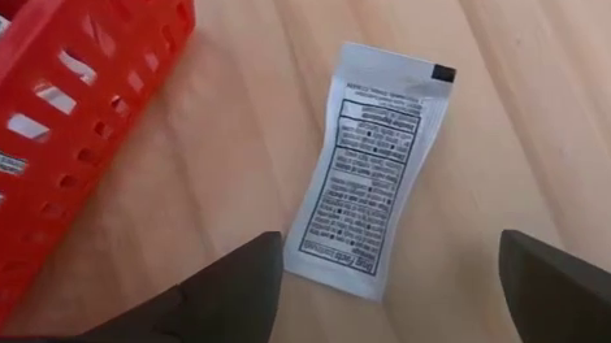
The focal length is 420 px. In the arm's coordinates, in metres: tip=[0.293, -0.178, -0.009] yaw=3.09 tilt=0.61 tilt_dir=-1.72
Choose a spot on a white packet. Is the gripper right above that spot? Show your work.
White packet: at (368, 174)
Spot straight below the gripper: (393, 249)
Gap right in the image ≈ -0.007 m
Gap up in the image ≈ 0.021 m
Image right, in the arm's axes = (cos(yaw), sin(yaw)) = (cos(3.09), sin(3.09)) = (-0.999, 0.052)
Image up, in the arm's axes = (-sin(yaw), cos(yaw)) = (-0.052, -0.999)
Move = gap right * image right + gap up * image up = -0.007 * (-0.999, 0.052) + 0.021 * (-0.052, -0.999) = (0.006, -0.021) m
Target = tip + move = (0.293, -0.178) + (0.006, -0.021) = (0.299, -0.199) m
Length of the move = sqrt(0.006^2 + (-0.021)^2) = 0.022 m
Lined up (within 0.02 m)? 0.022 >= 0.02, so no
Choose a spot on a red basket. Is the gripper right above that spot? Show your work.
Red basket: at (47, 95)
Spot straight below the gripper: (393, 249)
Gap right in the image ≈ -0.066 m
Gap up in the image ≈ 0.023 m
Image right, in the arm's axes = (cos(yaw), sin(yaw)) = (cos(3.09), sin(3.09)) = (-0.999, 0.052)
Image up, in the arm's axes = (-sin(yaw), cos(yaw)) = (-0.052, -0.999)
Move = gap right * image right + gap up * image up = -0.066 * (-0.999, 0.052) + 0.023 * (-0.052, -0.999) = (0.065, -0.026) m
Target = tip + move = (0.293, -0.178) + (0.065, -0.026) = (0.358, -0.204) m
Length of the move = sqrt(0.065^2 + (-0.026)^2) = 0.070 m
Lined up (within 0.02 m)? 0.070 >= 0.02, so no
